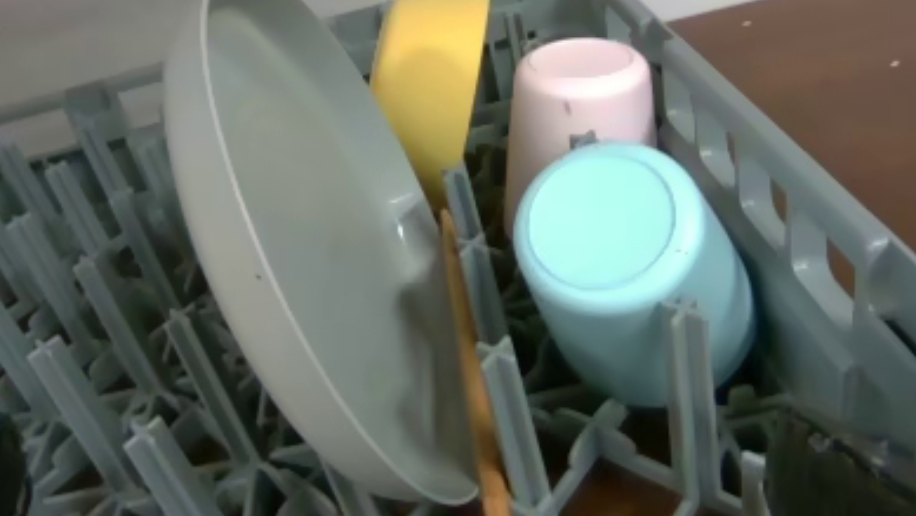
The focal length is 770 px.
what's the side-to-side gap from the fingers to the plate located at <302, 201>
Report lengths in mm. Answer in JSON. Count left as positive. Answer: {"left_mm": 36}
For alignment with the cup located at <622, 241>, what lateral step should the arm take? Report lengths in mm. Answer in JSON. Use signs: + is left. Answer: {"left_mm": -65}
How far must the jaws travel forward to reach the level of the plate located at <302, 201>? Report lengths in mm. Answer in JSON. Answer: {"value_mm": 179}
